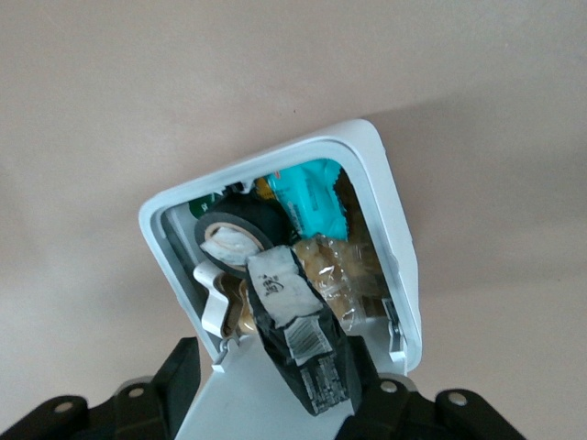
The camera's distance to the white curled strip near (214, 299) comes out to 237 millimeters.
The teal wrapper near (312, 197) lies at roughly 193 millimeters from the camera.
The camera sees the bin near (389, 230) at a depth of 187 millimeters.
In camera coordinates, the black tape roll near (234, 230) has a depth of 207 millimeters.
